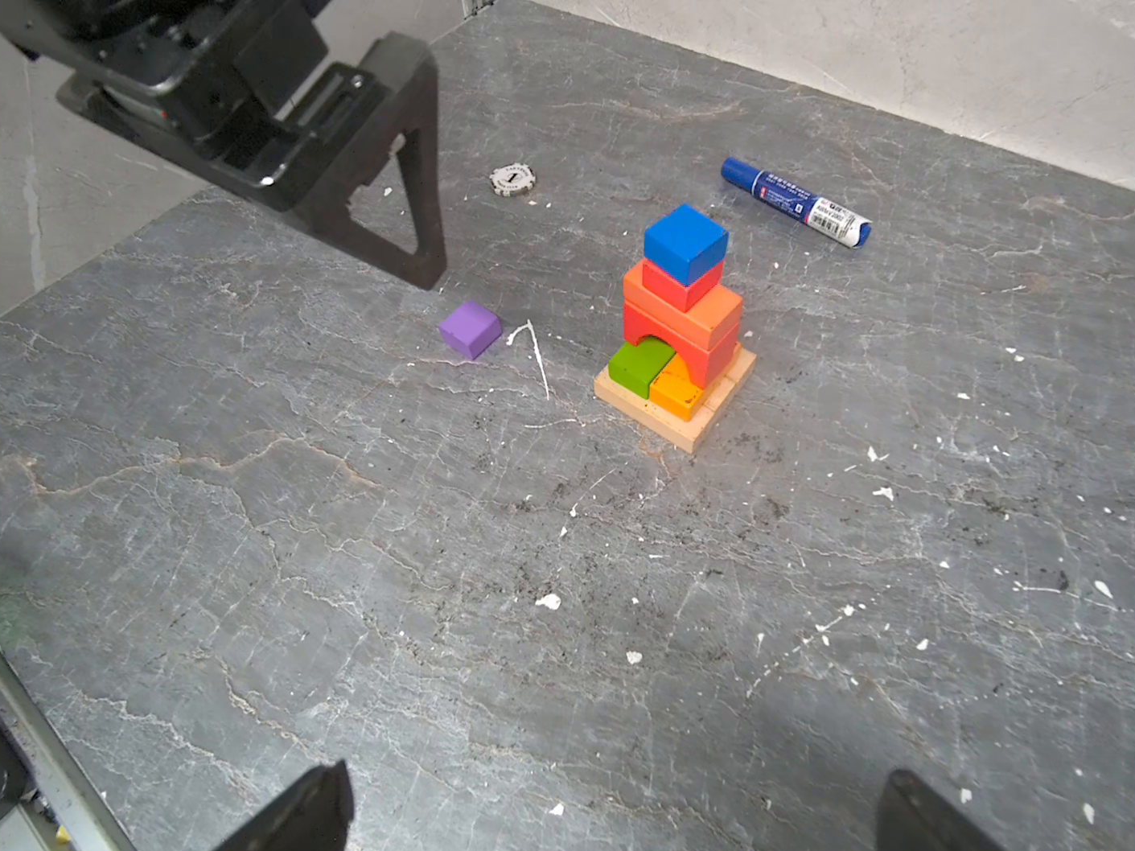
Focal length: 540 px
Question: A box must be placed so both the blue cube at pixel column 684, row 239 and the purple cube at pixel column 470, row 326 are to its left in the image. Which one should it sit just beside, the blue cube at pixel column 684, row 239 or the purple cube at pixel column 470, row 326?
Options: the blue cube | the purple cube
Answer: the blue cube

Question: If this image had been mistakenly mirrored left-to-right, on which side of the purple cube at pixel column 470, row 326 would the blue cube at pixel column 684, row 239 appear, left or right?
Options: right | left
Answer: left

